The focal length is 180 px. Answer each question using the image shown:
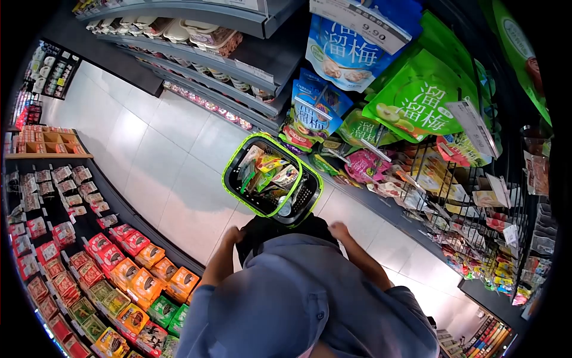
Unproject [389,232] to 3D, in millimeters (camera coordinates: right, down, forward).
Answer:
(938, 470, 1379)

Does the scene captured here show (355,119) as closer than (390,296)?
No

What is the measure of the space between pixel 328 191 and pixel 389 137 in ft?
3.090

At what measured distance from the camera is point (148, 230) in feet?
4.279

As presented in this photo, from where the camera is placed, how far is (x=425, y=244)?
124.0 cm

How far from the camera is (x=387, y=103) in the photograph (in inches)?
11.69

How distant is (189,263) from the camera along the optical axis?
128.7 cm

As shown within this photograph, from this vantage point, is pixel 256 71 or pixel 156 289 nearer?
pixel 256 71

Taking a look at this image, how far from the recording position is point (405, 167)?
2.266 feet

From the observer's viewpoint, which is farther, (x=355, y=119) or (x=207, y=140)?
(x=207, y=140)

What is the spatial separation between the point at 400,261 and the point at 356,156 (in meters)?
1.379

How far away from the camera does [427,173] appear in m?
0.498

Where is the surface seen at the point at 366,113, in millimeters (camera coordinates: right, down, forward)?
(191, -152, 373)

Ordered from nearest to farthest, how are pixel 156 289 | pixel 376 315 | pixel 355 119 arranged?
pixel 376 315
pixel 355 119
pixel 156 289

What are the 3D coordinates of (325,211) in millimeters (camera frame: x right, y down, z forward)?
(341, 259, 1450)

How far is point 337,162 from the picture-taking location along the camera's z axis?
1229mm

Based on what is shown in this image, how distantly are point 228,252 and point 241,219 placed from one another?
0.891 metres

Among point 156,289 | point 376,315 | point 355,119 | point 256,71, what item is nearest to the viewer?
point 376,315

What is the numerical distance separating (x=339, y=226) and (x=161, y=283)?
4.288ft

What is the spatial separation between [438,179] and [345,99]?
1.481 ft

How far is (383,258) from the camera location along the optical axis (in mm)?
1482

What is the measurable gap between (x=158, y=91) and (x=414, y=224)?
2.510 m

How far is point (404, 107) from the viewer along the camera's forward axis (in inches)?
10.54
